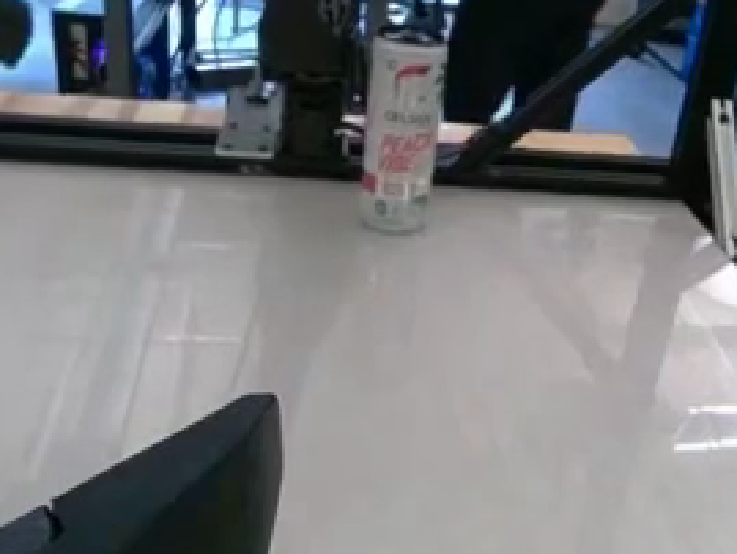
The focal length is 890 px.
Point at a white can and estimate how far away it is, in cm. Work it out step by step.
Location: (409, 56)
Edge pixels: (393, 232), (411, 30)
Span in pixels = sqrt((411 - 393)^2 + (232 - 30)^2) = 203 px
Physical span ≈ 16.9 cm
Depth = focal length * physical span / span in pixels = 890 * 16.9 / 203 = 74.1 cm
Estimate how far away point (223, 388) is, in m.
0.534
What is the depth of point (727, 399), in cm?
60.5
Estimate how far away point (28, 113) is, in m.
0.835
